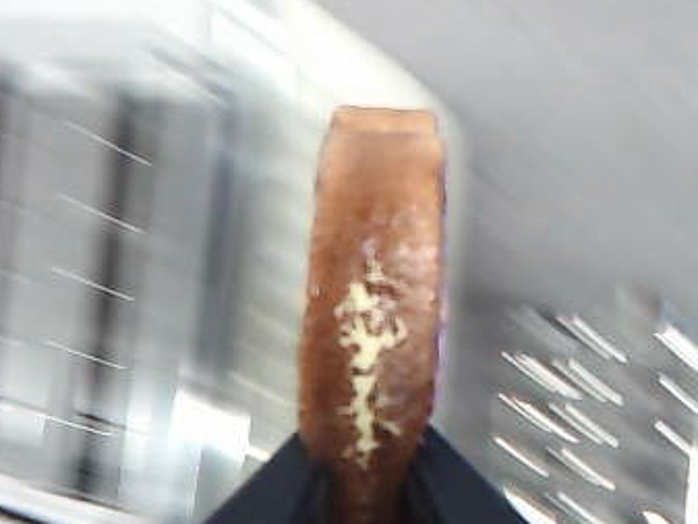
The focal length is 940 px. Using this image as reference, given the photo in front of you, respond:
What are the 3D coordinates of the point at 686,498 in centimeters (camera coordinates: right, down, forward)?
(13.9, 9.8, 38.8)

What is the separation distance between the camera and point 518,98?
431mm

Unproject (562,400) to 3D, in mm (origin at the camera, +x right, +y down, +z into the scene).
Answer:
(94, 61, 414)

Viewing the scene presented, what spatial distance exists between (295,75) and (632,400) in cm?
20.0

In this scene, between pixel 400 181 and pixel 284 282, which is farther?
pixel 284 282

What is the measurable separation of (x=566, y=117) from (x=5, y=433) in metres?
0.27

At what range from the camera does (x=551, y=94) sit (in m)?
0.42

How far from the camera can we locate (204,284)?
0.29 metres

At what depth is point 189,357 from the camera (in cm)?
28.8

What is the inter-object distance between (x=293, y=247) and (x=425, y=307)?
217 mm

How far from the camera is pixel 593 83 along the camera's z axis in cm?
41.6

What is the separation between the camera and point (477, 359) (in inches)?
17.05

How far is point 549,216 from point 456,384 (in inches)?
3.50

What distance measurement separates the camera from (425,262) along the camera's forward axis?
0.11 metres

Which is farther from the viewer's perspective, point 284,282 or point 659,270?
point 659,270

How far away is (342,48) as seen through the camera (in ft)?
1.19

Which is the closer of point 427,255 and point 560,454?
point 427,255
